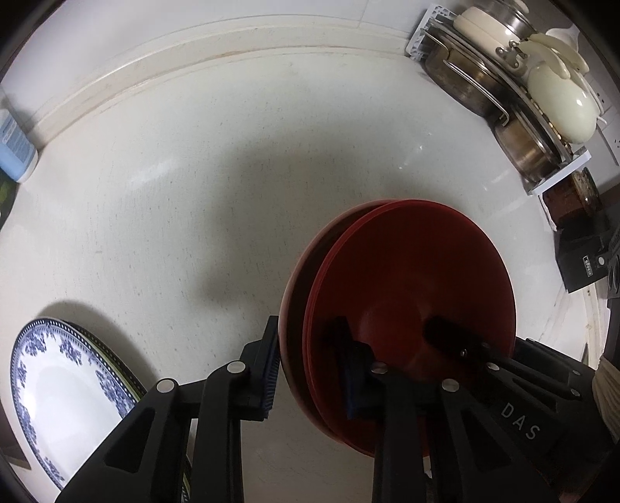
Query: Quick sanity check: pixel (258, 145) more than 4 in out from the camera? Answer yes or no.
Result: Yes
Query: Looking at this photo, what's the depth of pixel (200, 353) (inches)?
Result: It's roughly 5.0 in from the lens.
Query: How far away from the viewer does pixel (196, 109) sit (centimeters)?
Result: I'd estimate 18.0 cm.
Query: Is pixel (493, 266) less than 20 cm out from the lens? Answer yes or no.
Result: Yes
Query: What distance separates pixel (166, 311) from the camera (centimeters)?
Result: The camera is 13.0 cm from pixel (166, 311).
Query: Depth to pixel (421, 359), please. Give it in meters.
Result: Somewhere near 0.124 m.
